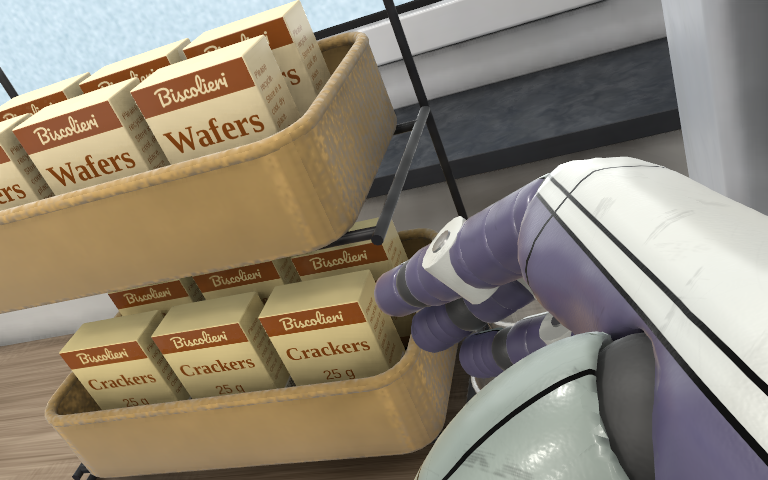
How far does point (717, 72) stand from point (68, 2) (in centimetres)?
116.2

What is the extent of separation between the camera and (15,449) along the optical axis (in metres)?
1.068

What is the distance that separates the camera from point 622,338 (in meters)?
0.087

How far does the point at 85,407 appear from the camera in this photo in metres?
0.658

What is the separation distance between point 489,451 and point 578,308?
0.092 ft

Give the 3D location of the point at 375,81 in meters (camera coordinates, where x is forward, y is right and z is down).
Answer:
(0.535, -0.006, -0.120)

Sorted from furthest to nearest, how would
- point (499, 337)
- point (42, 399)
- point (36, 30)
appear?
point (36, 30)
point (42, 399)
point (499, 337)

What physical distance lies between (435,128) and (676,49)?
0.662ft

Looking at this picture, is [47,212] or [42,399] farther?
[42,399]

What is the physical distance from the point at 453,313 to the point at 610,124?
0.742 meters

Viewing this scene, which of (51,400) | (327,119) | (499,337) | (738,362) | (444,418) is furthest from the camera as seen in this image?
(51,400)

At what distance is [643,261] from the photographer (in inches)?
3.49

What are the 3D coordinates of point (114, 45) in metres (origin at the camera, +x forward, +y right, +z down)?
(1.226, -0.469, -0.339)

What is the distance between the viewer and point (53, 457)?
3.333ft

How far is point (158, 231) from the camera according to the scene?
453mm

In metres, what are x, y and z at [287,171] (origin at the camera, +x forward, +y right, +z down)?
(0.411, -0.056, -0.040)

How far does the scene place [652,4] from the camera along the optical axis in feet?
3.317

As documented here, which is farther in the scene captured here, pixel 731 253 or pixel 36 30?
pixel 36 30

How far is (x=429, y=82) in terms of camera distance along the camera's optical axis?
3.754ft

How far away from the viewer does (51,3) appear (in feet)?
3.950

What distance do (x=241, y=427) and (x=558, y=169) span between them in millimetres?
474

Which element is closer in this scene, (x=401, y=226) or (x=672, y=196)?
(x=672, y=196)

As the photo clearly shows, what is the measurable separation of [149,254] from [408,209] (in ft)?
1.954
